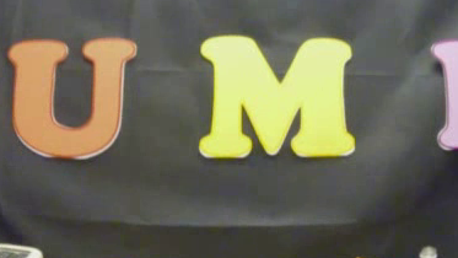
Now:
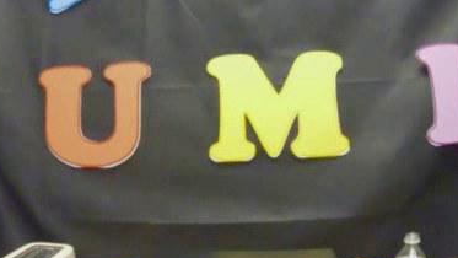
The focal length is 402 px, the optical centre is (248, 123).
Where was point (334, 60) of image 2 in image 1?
[343, 50]
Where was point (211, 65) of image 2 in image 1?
[206, 47]
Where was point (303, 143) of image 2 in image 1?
[305, 139]
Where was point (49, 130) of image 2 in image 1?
[18, 113]
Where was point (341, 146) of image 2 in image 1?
[346, 146]
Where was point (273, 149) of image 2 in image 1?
[271, 145]
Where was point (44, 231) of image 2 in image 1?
[10, 229]
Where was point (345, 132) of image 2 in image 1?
[351, 129]
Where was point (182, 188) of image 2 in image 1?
[166, 185]
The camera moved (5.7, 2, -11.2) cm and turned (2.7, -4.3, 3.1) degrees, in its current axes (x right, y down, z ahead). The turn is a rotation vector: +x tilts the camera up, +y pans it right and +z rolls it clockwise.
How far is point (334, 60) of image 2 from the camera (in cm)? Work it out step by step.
Same point in image 1: (343, 50)
Lens distortion: too large to triangulate
Estimated depth ≈ 101.2 cm
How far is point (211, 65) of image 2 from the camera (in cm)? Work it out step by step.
Same point in image 1: (206, 47)
Lens distortion: too large to triangulate
Estimated depth ≈ 100.6 cm
